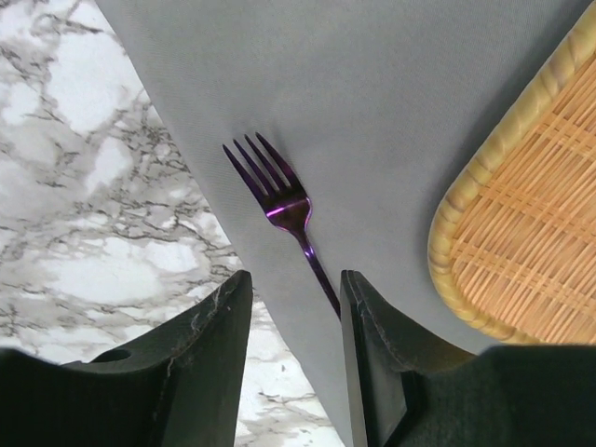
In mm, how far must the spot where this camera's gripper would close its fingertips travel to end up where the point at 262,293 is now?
108

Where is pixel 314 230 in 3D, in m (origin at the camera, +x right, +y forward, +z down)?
(0.009, 0.217, 0.004)

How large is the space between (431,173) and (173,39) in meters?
0.13

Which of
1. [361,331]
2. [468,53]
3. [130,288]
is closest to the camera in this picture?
[361,331]

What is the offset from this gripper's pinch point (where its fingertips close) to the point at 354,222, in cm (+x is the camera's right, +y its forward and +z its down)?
(3.0, 6.3, -2.1)

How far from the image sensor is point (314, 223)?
0.21m

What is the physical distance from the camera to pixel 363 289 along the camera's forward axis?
0.12 meters

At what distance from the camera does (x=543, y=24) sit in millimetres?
147

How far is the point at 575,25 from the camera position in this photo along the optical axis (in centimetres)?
13.2

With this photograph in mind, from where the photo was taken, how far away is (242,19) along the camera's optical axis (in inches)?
6.68

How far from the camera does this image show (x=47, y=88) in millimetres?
204

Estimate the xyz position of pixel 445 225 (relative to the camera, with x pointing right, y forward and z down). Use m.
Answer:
(0.065, 0.174, 0.001)

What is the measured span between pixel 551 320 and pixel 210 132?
19.8cm

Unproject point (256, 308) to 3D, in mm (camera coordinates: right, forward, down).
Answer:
(-26, 259, 55)

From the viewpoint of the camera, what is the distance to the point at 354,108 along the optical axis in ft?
0.58

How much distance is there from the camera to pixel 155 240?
0.797 ft

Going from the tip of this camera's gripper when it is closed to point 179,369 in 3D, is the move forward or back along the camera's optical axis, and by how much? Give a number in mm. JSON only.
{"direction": "back", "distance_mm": 76}

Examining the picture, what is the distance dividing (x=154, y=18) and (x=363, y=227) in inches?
5.45

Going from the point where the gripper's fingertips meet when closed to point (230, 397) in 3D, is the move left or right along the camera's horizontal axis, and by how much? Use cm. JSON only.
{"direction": "left", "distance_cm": 2.0}

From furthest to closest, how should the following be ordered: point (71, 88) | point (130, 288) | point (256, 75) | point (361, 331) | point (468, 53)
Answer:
point (130, 288) → point (71, 88) → point (256, 75) → point (468, 53) → point (361, 331)

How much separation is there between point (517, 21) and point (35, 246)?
0.940 feet

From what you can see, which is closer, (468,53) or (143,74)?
(468,53)

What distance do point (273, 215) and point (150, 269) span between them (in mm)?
98

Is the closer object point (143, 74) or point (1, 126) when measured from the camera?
point (143, 74)

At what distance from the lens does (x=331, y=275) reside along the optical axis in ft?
0.76

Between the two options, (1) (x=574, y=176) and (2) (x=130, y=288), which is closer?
(1) (x=574, y=176)
